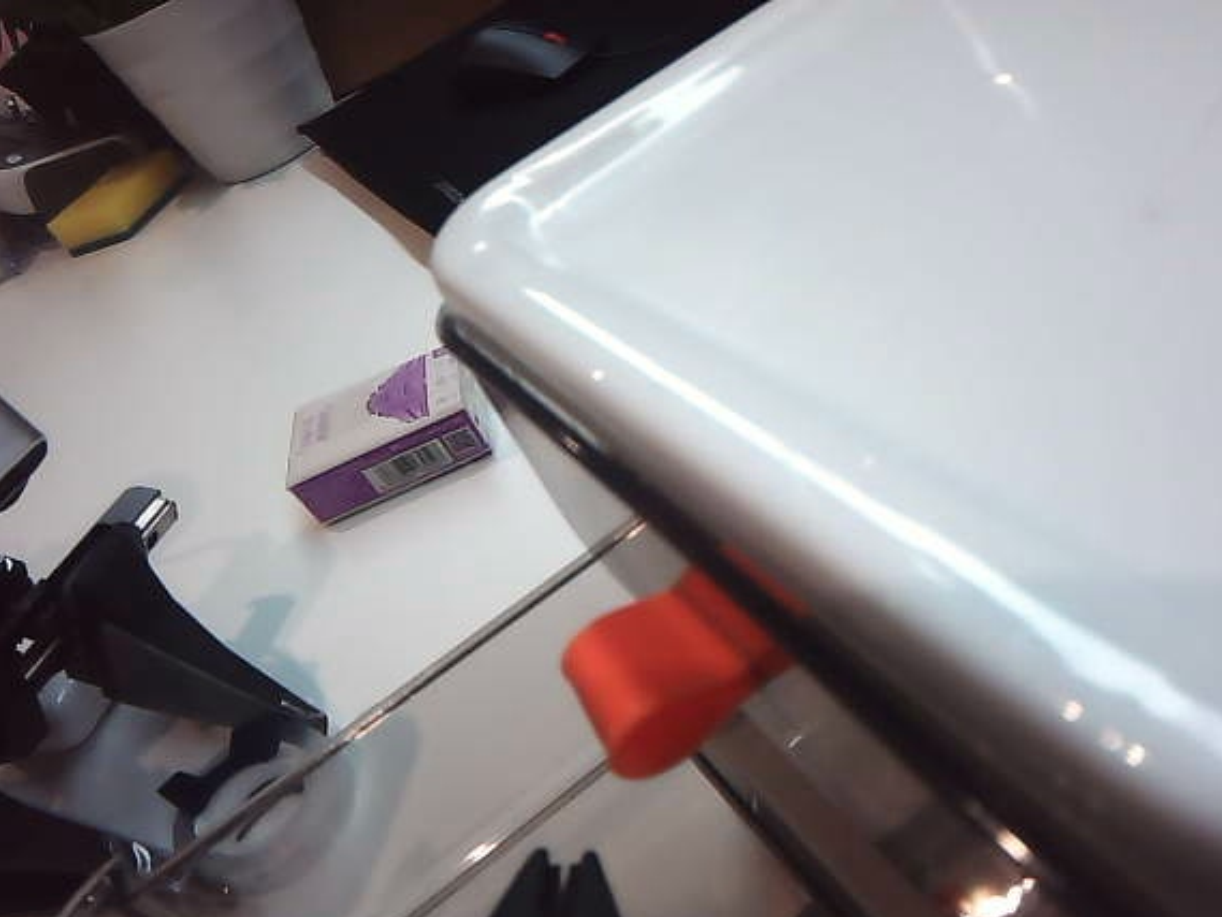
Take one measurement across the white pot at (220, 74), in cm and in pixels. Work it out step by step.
Actual size ≈ 13.2 cm
Edge pixels: (156, 115), (311, 47)
Size in the image = √((311 − 156)² + (115 − 47)²) = 169 px
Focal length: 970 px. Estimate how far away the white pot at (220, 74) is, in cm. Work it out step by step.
Depth = focal length × actual size / size in the image = 970 × 13.2 / 169 = 75.8 cm
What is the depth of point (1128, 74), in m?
0.100
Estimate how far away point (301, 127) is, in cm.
75.0
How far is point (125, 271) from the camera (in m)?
0.739
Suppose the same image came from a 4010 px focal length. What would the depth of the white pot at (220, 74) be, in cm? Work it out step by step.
Depth = focal length × actual size / size in the image = 4010 × 13.2 / 169 = 313.2 cm
